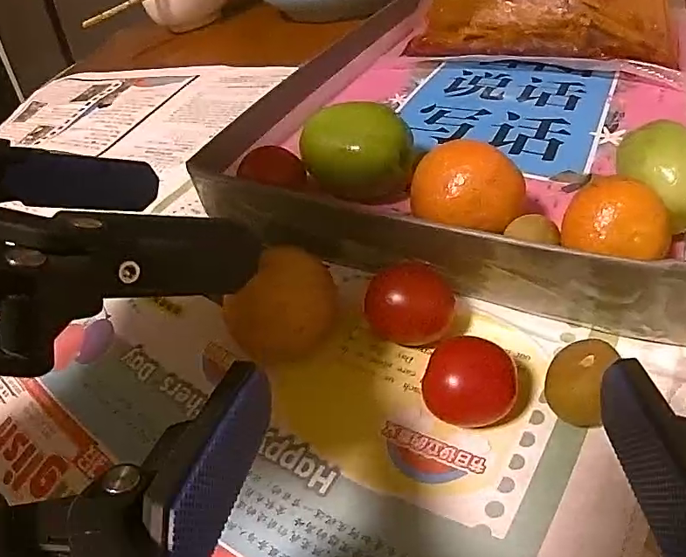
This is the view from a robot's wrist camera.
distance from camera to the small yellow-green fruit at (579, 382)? 14.1 cm
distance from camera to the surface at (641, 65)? 26.6 cm
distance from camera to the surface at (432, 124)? 27.5 cm
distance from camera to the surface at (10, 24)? 121.3 cm
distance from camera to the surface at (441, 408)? 15.3 cm
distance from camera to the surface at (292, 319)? 17.9 cm
